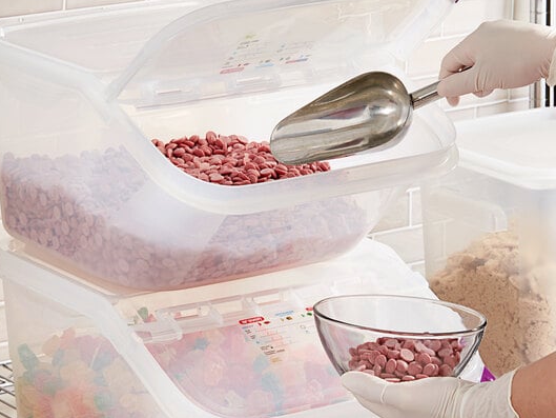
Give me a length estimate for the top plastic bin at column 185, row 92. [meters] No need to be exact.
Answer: around 0.4 m
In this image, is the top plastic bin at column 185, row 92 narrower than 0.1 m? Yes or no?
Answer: No
